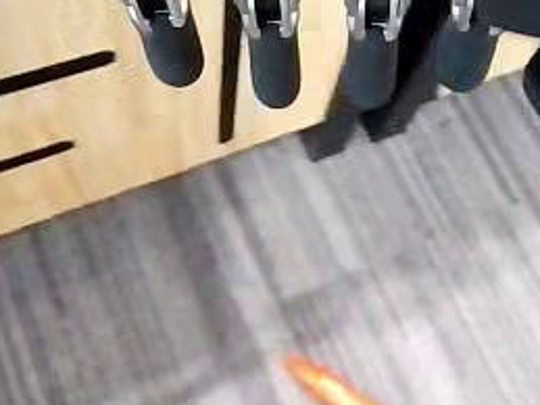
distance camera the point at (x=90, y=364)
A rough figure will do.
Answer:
627 mm.
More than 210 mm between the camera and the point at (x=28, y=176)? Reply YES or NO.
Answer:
YES.
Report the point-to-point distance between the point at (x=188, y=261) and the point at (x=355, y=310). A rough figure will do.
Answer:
184 mm.
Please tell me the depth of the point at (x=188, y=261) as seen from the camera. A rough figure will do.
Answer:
675 mm.
